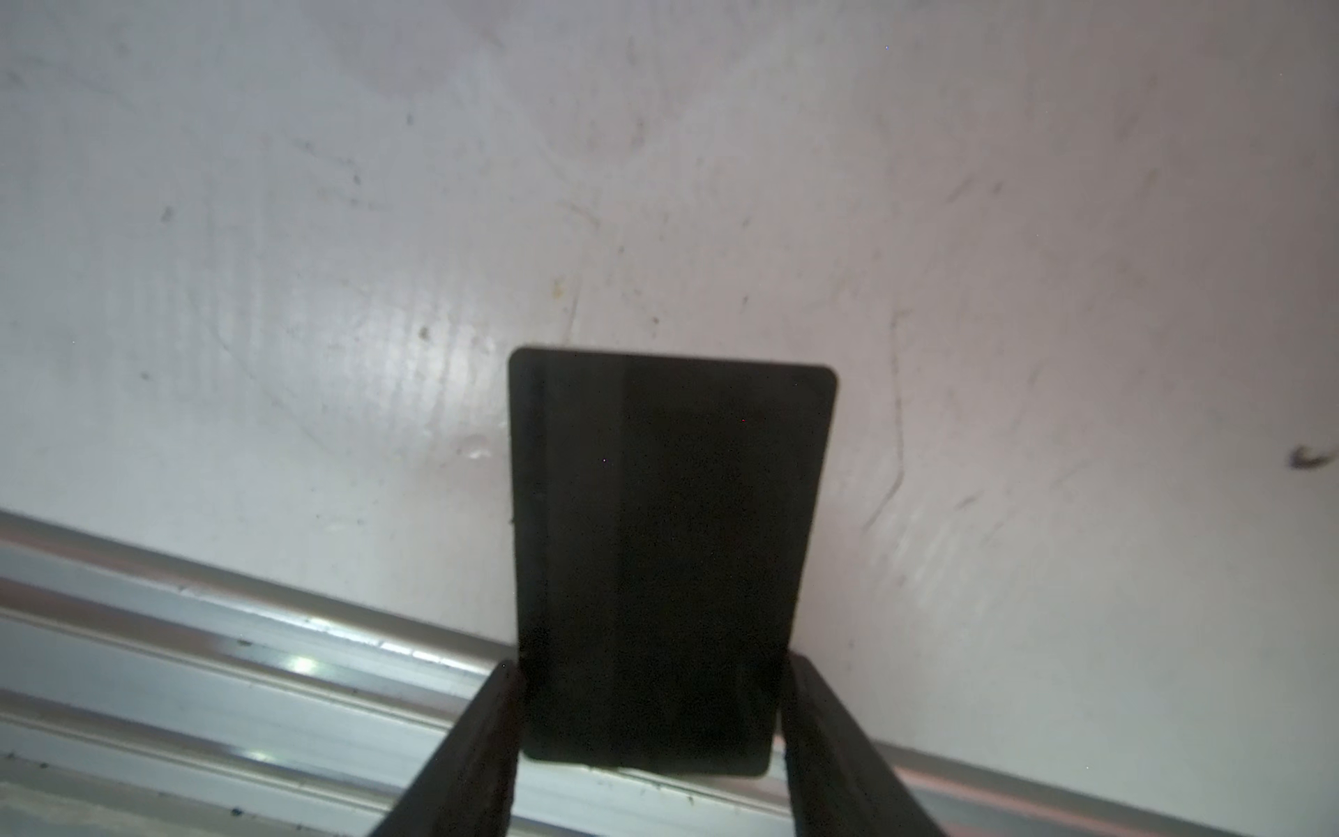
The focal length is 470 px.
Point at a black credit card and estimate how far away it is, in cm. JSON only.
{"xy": [667, 455], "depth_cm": 7.8}
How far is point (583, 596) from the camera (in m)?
0.086
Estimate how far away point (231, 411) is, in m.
0.081
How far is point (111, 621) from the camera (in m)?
0.096
